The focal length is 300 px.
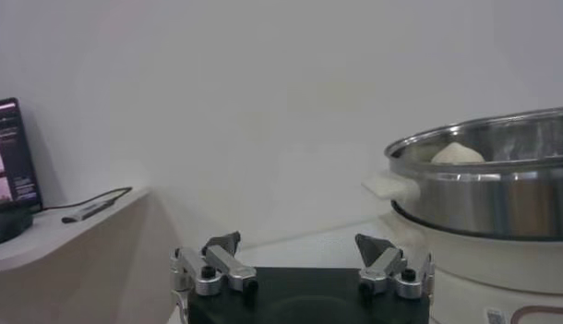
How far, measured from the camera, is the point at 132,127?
2.361 ft

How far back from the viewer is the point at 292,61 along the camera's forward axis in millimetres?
682

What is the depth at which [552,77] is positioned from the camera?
2.185 ft

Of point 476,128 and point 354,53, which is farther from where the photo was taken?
point 354,53

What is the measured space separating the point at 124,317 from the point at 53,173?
40.8cm

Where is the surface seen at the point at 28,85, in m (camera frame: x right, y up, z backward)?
(-0.588, 0.178, -0.714)

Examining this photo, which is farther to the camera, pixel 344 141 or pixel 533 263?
pixel 344 141

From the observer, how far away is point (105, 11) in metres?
0.68

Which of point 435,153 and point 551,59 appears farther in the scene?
point 551,59

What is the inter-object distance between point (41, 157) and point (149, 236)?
31.8 centimetres

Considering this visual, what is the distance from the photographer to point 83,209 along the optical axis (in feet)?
1.88

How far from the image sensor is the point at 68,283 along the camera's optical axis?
2.575 feet

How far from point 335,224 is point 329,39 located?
43.0 cm

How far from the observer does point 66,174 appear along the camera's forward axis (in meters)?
0.74

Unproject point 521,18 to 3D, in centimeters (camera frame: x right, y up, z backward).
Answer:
(52.8, 31.5, -64.9)

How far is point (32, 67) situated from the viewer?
70.8 centimetres

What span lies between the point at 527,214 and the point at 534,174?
35 millimetres

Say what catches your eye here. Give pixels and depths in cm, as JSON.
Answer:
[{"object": "steamer", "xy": [490, 191], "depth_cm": 26.4}]
